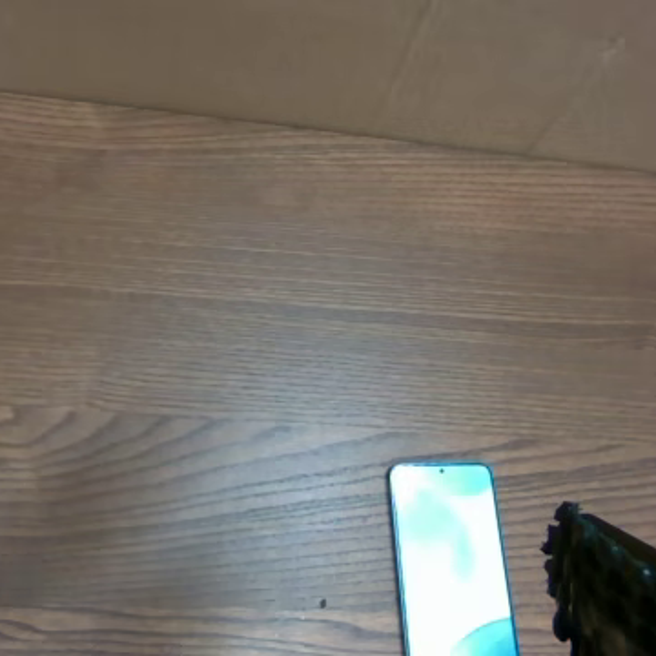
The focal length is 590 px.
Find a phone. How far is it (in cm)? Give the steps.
Pixel: (447, 527)
Edges: (398, 565), (503, 554)
Apparent size = sqrt((503 - 398)^2 + (565 - 554)^2) = 106 px
Physical size ≈ 7.4 cm
Depth = focal length * physical size / apparent size = 590 * 7.4 / 106 = 41.2 cm
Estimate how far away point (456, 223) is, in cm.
49.7
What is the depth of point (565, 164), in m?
0.535
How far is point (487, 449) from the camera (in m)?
0.434
